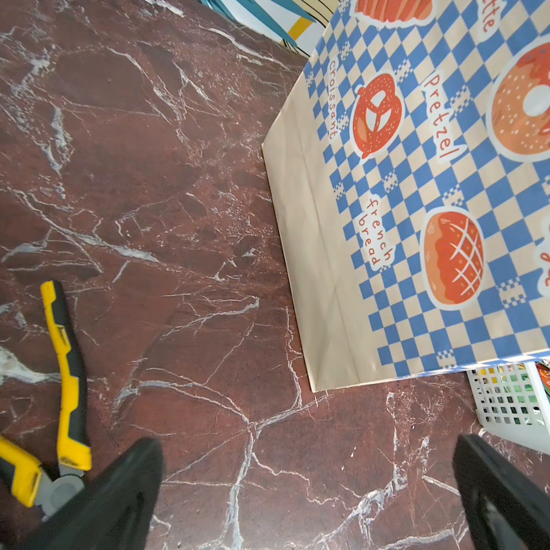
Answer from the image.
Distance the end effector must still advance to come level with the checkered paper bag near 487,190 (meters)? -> That'd be 0.099 m.
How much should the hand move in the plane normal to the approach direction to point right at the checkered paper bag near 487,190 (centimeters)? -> It's 9.4 cm to the right and 5.2 cm up.
